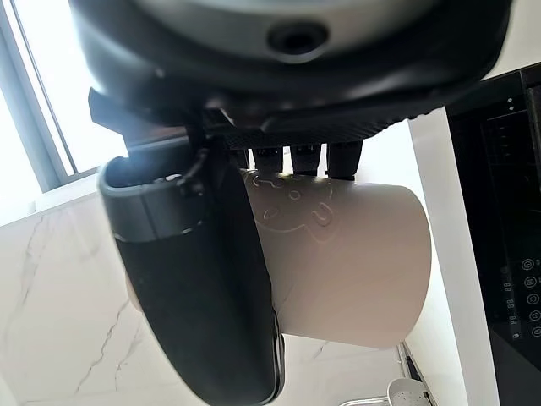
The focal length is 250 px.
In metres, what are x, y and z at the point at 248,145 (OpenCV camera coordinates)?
(-0.007, -0.023, 0.087)

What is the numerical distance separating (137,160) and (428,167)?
281mm

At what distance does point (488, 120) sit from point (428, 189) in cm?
10.2

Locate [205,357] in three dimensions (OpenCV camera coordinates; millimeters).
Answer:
(-19, 44, 77)

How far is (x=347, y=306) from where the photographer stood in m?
0.10

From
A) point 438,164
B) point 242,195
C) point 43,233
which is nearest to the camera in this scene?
point 242,195

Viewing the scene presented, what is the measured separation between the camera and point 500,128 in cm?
27.3

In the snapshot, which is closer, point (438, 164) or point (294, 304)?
point (294, 304)

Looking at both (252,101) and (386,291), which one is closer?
(252,101)

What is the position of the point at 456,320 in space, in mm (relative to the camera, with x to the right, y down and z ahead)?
(213, 125, 290)

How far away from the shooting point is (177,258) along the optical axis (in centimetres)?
6.3

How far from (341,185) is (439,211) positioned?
209mm

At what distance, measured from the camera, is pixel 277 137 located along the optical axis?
8.0cm

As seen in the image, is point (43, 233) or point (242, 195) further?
point (43, 233)

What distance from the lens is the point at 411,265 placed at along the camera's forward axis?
10.3 cm

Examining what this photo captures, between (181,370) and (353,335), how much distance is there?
0.07 meters

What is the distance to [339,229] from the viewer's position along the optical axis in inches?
4.14

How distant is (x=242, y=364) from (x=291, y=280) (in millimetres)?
35

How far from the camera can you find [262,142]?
85 millimetres

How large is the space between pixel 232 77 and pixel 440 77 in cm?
3.8

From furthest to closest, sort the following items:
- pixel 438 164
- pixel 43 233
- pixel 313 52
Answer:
pixel 43 233, pixel 438 164, pixel 313 52

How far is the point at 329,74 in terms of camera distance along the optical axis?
47 millimetres

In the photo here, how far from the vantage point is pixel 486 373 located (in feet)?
0.96
